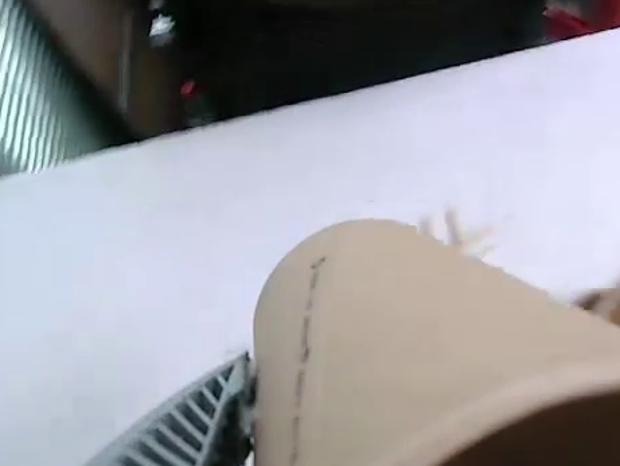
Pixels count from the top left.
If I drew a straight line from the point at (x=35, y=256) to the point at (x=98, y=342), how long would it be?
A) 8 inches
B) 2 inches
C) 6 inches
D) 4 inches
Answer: D
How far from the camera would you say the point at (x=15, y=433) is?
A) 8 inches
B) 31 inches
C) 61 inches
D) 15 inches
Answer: D
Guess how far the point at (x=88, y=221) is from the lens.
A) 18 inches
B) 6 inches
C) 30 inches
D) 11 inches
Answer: A
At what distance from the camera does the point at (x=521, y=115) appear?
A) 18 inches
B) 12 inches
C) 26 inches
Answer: A
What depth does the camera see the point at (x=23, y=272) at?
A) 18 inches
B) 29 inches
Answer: A
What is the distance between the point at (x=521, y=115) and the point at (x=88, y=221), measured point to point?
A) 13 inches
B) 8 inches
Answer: A
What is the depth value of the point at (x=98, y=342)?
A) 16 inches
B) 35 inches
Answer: A
